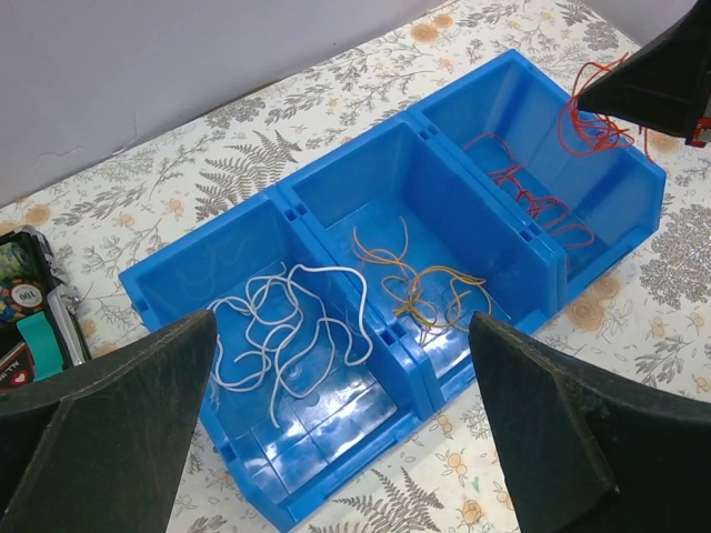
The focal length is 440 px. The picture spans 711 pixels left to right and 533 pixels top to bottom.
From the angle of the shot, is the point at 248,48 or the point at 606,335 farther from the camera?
the point at 248,48

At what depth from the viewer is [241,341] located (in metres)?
0.438

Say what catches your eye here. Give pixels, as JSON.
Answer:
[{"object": "white cables", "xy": [289, 322]}, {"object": "orange-yellow cables", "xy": [422, 283]}]

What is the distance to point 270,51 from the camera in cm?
55.6

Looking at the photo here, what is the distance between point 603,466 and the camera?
0.074 metres

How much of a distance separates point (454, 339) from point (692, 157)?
408mm

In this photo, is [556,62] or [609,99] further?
[556,62]

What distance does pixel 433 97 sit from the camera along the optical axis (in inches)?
17.14

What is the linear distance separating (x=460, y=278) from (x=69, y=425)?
0.435 metres

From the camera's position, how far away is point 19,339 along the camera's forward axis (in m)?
0.424

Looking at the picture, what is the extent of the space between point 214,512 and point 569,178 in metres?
0.496

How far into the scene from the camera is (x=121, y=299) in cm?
46.3

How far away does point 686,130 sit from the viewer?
27.8 centimetres

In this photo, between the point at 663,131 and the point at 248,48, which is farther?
the point at 248,48

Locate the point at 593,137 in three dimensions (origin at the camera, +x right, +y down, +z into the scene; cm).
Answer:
(24.7, -13.3, 43.1)

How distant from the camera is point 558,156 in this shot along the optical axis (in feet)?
1.582

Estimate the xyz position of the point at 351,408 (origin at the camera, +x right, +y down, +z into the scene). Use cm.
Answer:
(0.5, 13.1, 41.5)

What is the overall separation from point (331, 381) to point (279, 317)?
0.084 m
